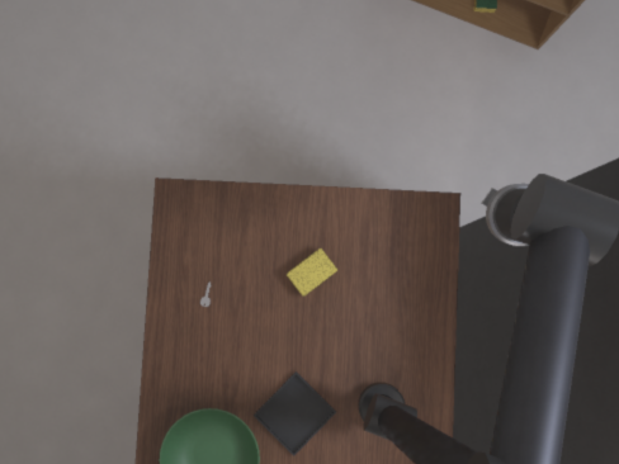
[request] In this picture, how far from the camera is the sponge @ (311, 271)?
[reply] 1.14 m
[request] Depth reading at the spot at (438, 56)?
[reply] 2.05 m
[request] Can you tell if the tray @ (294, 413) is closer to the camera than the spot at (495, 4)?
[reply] yes
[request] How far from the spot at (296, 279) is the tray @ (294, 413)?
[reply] 0.27 m
